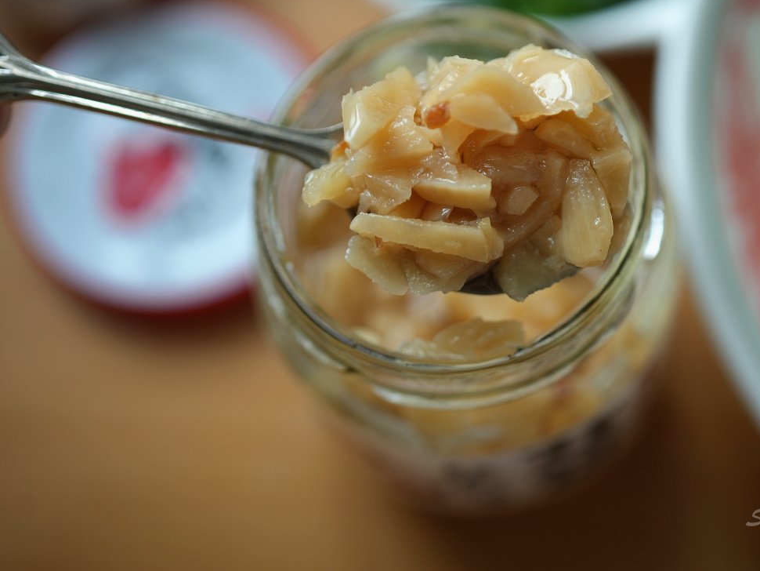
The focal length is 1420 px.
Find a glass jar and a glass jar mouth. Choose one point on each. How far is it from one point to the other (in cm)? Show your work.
Glass jar: pixel (480, 400), depth ≈ 22.4 cm
Glass jar mouth: pixel (351, 52), depth ≈ 23.9 cm
Difference in the image plane ≈ 6.1 cm
Depth difference = 23.9 − 22.4 = 1.5 cm
Distance = √(difference in the image plane² + depth difference²) = √(6.1² + 1.5²) = 6.3 cm
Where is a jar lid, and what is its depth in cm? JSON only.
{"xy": [150, 172], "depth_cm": 31.4}
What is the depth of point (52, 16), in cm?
32.6
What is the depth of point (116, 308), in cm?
30.0
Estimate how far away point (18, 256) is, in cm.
31.0
